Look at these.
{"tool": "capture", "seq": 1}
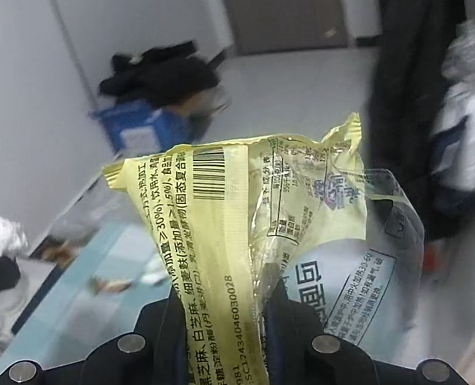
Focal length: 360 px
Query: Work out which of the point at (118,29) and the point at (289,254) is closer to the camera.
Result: The point at (289,254).
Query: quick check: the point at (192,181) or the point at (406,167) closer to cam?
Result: The point at (192,181).
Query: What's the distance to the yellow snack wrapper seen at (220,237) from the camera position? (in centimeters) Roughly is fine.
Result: Approximately 10 cm.
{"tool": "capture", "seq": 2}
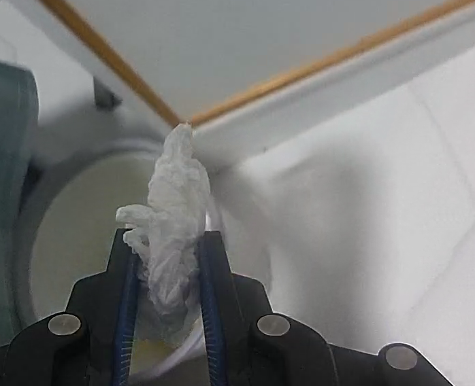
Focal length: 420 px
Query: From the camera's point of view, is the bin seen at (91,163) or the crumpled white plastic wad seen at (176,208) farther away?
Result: The bin.
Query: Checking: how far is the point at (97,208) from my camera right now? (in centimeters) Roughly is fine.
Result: Approximately 36 cm.
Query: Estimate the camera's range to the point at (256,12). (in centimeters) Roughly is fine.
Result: Approximately 29 cm.
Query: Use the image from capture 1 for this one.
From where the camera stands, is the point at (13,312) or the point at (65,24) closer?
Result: The point at (13,312).
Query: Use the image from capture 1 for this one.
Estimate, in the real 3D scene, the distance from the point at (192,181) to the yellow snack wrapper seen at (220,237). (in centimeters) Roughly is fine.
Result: Approximately 2 cm.
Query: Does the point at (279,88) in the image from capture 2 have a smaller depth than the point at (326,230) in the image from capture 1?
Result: No.
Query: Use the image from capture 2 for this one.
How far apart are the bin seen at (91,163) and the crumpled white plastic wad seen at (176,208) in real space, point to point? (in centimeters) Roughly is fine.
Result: Approximately 24 cm.
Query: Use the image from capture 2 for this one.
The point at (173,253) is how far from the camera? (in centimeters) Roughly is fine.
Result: Approximately 12 cm.
